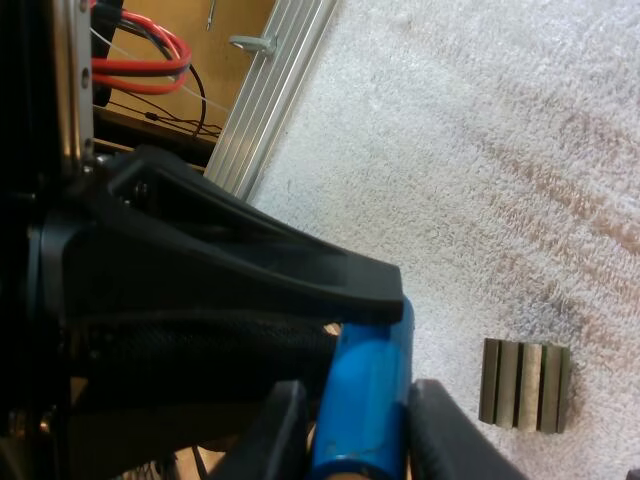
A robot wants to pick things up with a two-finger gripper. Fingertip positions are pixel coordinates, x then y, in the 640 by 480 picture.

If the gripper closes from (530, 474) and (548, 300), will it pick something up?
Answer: Yes

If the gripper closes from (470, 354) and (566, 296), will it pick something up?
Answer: No

